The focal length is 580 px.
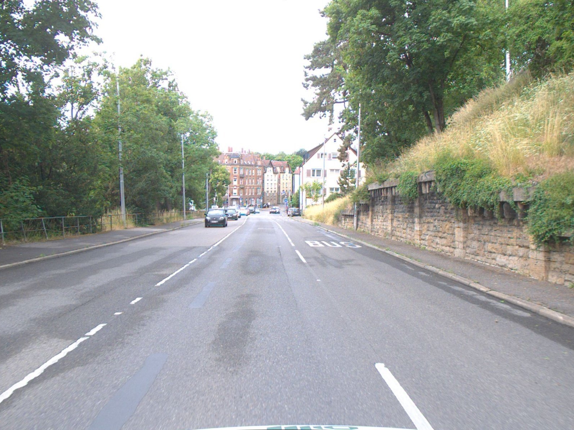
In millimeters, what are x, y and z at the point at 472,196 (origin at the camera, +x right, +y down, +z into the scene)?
(5038, -492, 15804)

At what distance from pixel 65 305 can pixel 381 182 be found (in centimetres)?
2128

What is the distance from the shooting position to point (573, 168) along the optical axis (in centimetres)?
1205

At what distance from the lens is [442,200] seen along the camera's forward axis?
20041mm

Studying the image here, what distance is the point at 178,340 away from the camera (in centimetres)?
663

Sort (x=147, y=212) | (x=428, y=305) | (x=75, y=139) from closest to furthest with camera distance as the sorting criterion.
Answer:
(x=428, y=305) < (x=75, y=139) < (x=147, y=212)

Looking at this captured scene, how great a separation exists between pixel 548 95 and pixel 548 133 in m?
5.54

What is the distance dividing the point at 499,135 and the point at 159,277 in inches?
365

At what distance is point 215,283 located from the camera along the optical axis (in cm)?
1154

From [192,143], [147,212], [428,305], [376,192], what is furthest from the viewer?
[192,143]

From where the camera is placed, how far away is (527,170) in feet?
43.6

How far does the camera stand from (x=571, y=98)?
18.1 metres

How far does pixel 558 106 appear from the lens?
53.5 ft

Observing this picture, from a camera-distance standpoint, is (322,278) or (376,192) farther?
(376,192)

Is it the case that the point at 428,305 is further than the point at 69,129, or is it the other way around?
the point at 69,129

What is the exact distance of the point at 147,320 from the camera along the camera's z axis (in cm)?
777

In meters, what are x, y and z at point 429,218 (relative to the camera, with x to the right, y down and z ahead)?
(5.26, 0.13, 21.36)

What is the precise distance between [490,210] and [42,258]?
41.7 ft

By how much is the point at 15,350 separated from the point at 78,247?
14.9m

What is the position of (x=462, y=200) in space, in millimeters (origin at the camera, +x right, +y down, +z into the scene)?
(5021, -394, 16631)

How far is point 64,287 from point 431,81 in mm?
22590

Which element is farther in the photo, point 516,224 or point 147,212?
point 147,212

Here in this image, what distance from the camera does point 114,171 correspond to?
3448 centimetres
